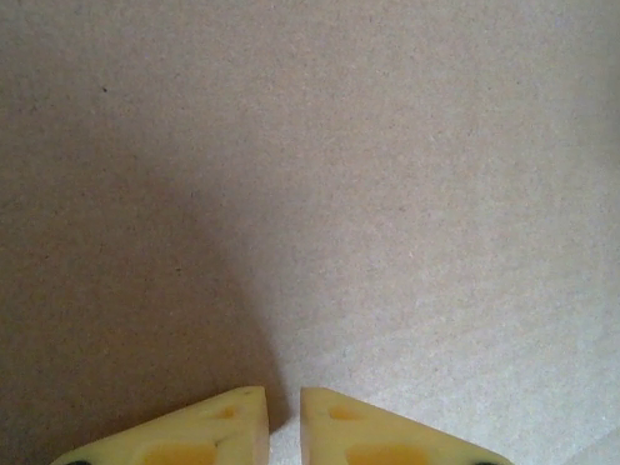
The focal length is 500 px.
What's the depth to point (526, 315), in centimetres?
14.6
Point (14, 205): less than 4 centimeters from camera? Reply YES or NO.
NO.
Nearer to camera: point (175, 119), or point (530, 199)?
point (175, 119)
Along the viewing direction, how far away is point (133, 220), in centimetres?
7.9
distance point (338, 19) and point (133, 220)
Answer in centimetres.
5.7
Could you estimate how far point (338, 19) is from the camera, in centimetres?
9.9
